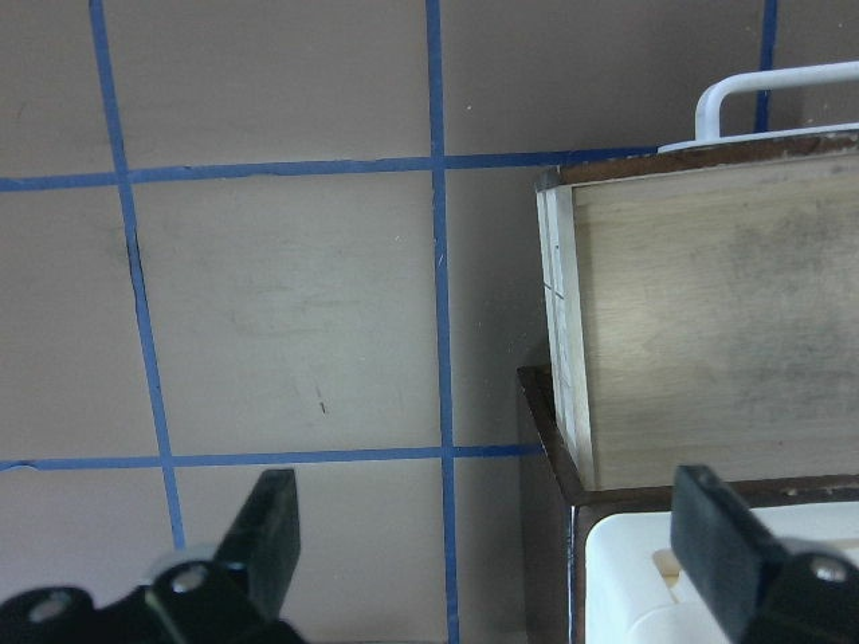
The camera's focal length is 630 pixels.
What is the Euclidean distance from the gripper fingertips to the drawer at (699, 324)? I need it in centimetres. 25.8
